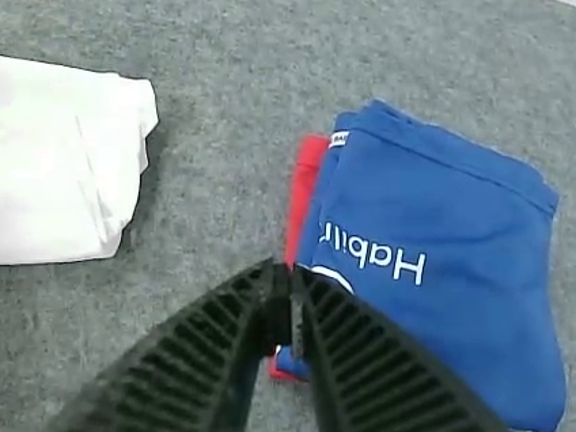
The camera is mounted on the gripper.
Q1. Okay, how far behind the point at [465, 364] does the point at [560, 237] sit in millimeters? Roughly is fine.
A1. 142mm

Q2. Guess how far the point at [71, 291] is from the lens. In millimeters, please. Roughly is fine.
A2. 357mm

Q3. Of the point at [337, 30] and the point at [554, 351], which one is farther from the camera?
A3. the point at [337, 30]

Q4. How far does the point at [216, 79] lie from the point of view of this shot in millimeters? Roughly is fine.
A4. 442mm

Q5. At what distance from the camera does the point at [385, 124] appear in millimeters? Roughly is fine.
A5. 393mm

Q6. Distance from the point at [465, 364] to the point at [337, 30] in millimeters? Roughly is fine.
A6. 286mm

